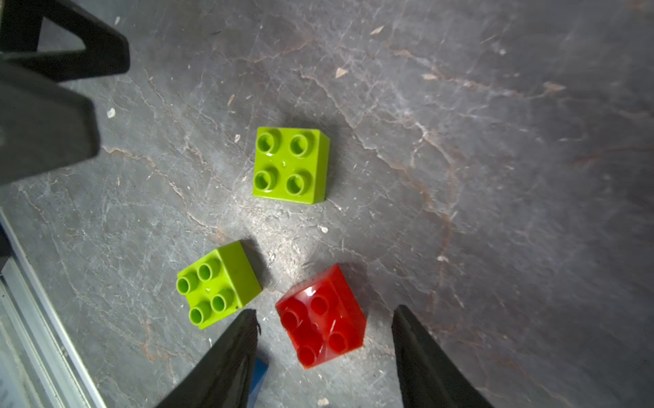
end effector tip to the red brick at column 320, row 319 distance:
0.7 cm
